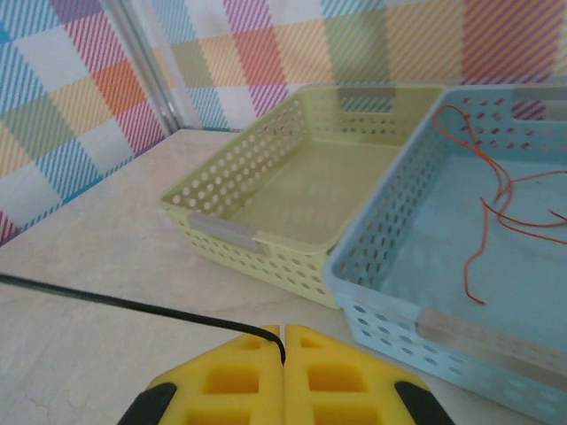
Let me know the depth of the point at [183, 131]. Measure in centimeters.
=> ~74.7cm
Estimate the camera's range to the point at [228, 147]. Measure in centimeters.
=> ~41.8cm
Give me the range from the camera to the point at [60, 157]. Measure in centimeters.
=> ~64.6cm
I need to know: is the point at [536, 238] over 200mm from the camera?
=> yes
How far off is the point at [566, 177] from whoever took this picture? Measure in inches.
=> ~13.2in
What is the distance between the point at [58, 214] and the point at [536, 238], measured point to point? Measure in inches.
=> ~26.0in
